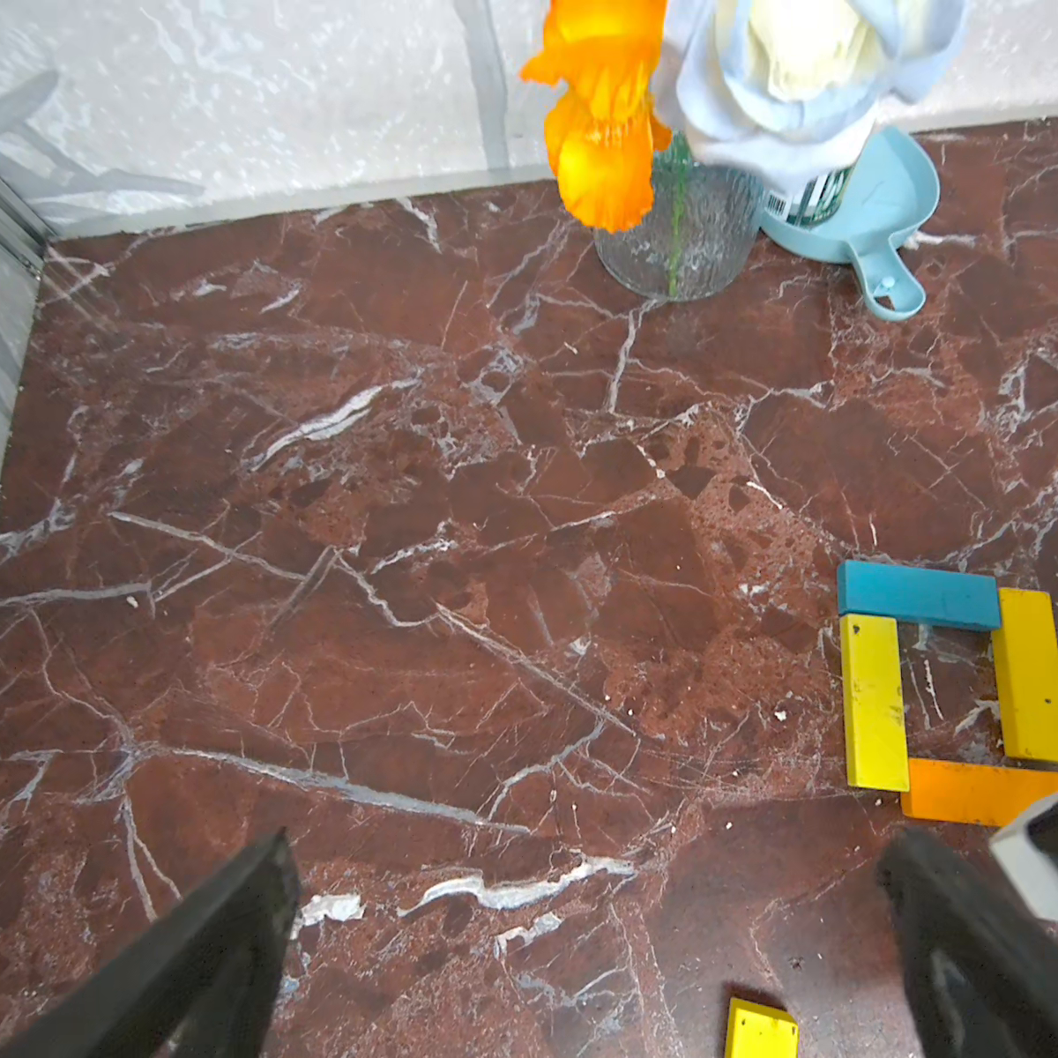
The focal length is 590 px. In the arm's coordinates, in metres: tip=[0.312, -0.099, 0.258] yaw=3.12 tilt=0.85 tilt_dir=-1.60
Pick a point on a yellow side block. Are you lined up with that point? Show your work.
Yellow side block: pixel (761, 1026)
Going straight down, the gripper lands at: (587, 803)
Gap right in the image ~ 0.082 m
Gap up in the image ~ -0.092 m
Image right, in the arm's axes = (cos(yaw), sin(yaw)) = (cos(3.12), sin(3.12)) = (-1.000, 0.022)
Image up, in the arm's axes = (-sin(yaw), cos(yaw)) = (-0.022, -1.000)
Move = gap right * image right + gap up * image up = 0.082 * (-1.000, 0.022) + (-0.092) * (-0.022, -1.000) = (-0.080, 0.094) m
Target = tip + move = (0.312, -0.099) + (-0.080, 0.094) = (0.232, -0.005) m
Distance to move = sqrt((-0.080)**2 + 0.094**2) = 0.123 m
Lined up (within 0.02 m)? 0.123 >= 0.02, so no
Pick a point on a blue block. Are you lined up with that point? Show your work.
Blue block: pixel (925, 597)
Going straight down, the gripper lands at: (587, 803)
Gap right in the image ~ 0.203 m
Gap up in the image ~ 0.105 m
Image right, in the arm's axes = (cos(yaw), sin(yaw)) = (cos(3.12), sin(3.12)) = (-1.000, 0.022)
Image up, in the arm's axes = (-sin(yaw), cos(yaw)) = (-0.022, -1.000)
Move = gap right * image right + gap up * image up = 0.203 * (-1.000, 0.022) + 0.105 * (-0.022, -1.000) = (-0.205, -0.101) m
Target = tip + move = (0.312, -0.099) + (-0.205, -0.101) = (0.107, -0.200) m
Distance to move = sqrt((-0.205)**2 + (-0.101)**2) = 0.229 m
Lined up (within 0.02 m)? 0.229 >= 0.02, so no
